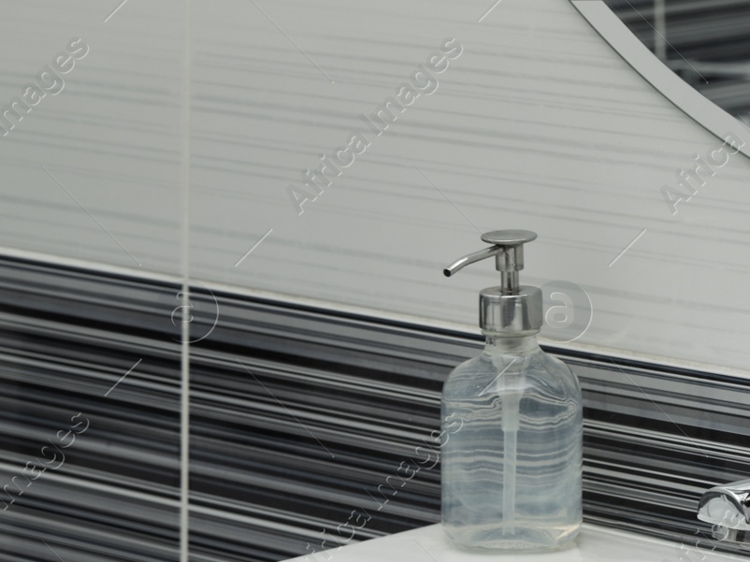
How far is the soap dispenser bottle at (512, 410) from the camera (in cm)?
230.4
